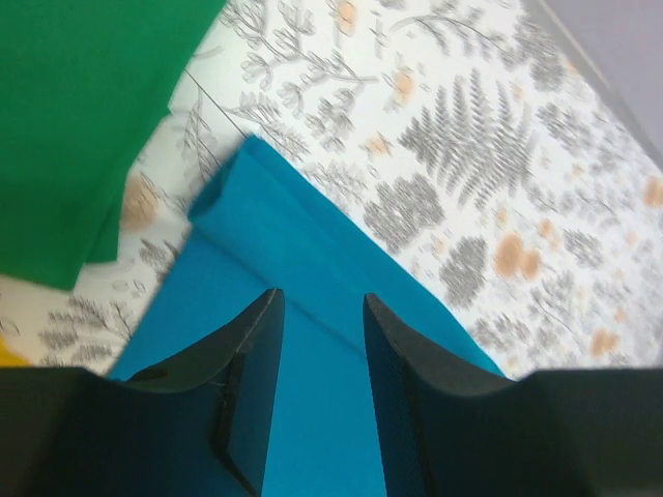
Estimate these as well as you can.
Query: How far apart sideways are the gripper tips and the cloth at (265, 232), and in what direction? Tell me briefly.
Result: Approximately 3.0 centimeters left.
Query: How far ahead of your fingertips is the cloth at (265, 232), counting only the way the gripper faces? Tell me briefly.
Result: 6.5 centimeters in the pointing direction.
